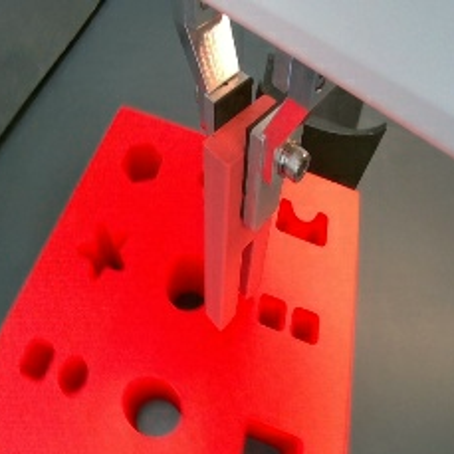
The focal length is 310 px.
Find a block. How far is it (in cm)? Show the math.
Pixel: (110, 324)
Edge pixels: (14, 303), (353, 320)
Apparent size = sqrt((353 - 14)**2 + (320 - 303)**2) = 339 px
Actual size ~ 23.8 cm
Depth = focal length * actual size / apparent size = 310 * 23.8 / 339 = 21.8 cm
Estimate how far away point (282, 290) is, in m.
0.231
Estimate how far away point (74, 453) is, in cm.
17.8
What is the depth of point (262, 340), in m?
0.215
